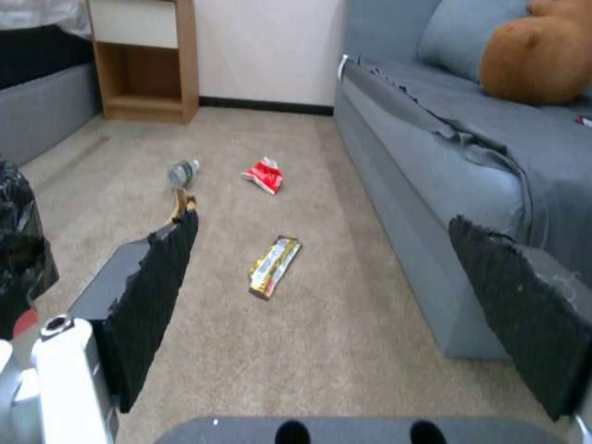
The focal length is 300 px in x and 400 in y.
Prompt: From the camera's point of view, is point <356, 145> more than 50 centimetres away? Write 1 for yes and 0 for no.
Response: 1

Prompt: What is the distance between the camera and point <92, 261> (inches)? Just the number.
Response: 27.9

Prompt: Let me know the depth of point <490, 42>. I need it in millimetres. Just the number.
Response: 899

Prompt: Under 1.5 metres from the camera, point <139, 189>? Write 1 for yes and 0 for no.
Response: 1

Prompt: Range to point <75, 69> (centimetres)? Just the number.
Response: 133.1

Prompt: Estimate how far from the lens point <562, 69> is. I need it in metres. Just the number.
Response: 0.802

